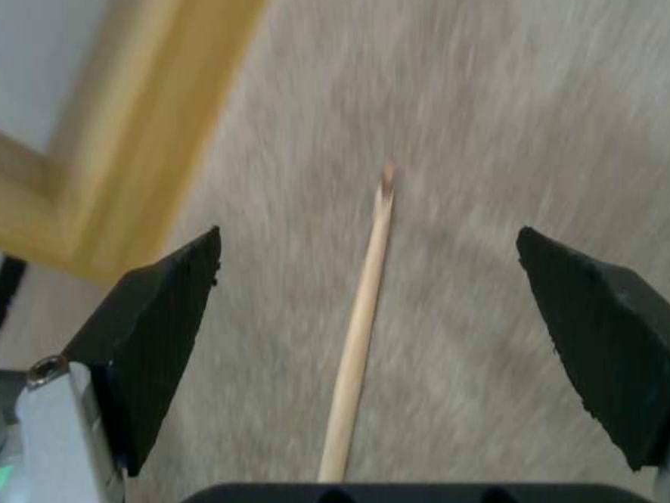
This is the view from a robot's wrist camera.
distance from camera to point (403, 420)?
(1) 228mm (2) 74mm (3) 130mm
1
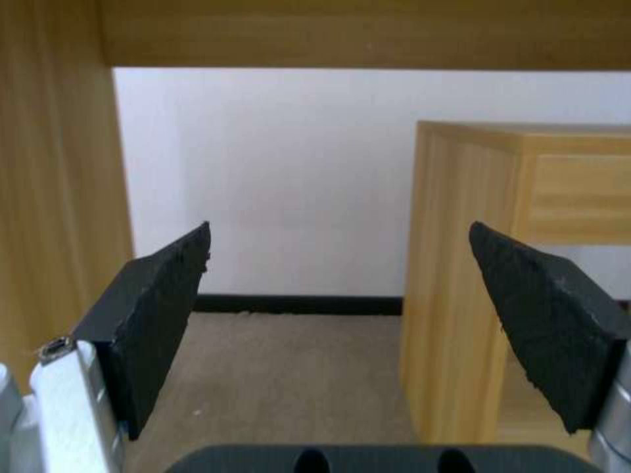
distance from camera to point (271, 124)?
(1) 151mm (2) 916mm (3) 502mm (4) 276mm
2
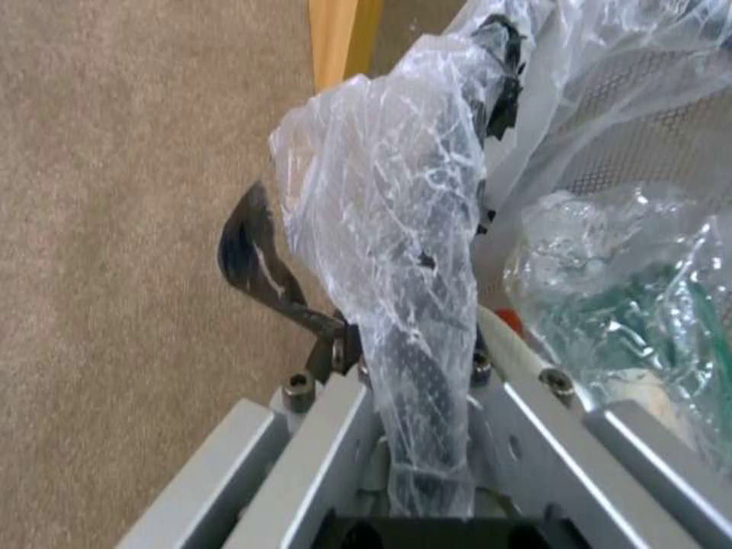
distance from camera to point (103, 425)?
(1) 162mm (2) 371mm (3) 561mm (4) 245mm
2
